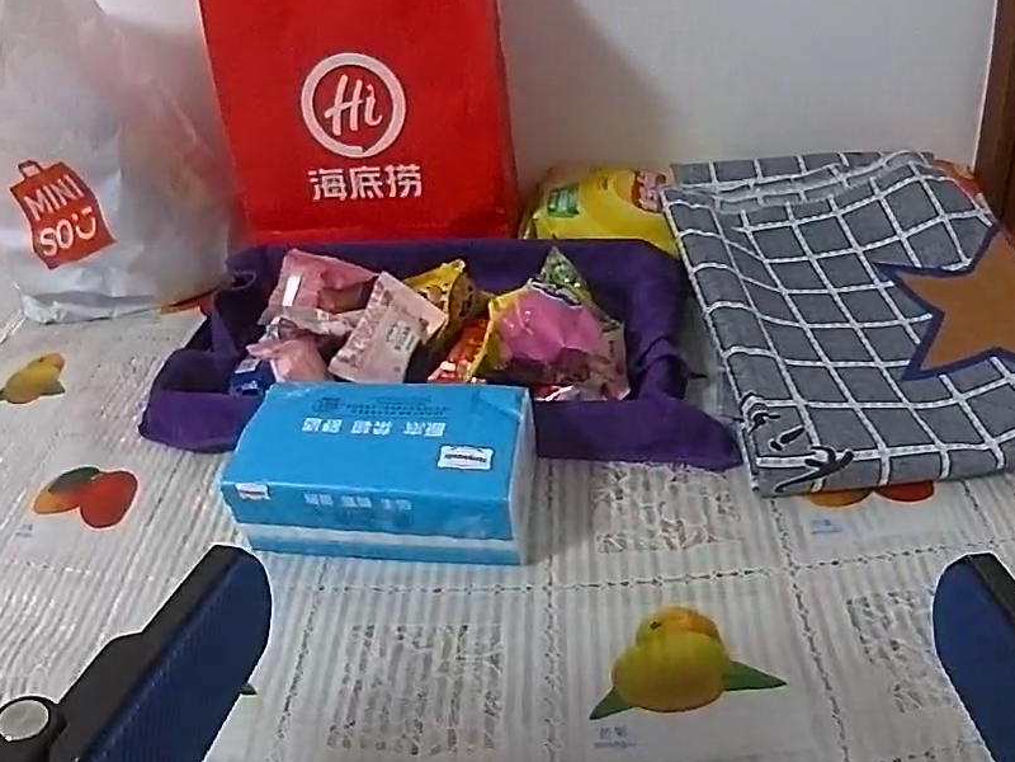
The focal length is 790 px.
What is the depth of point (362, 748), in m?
0.293
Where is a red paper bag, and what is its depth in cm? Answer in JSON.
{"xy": [358, 60], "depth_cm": 53.7}
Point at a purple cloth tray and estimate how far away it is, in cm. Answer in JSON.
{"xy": [189, 409], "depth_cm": 44.7}
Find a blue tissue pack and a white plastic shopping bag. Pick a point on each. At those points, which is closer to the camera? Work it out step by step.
Blue tissue pack: at (407, 473), depth ≈ 36.7 cm
White plastic shopping bag: at (90, 186), depth ≈ 52.8 cm
Compare the depths: 36.7 < 52.8
Answer: blue tissue pack
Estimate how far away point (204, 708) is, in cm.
8.4
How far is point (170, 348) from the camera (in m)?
0.562
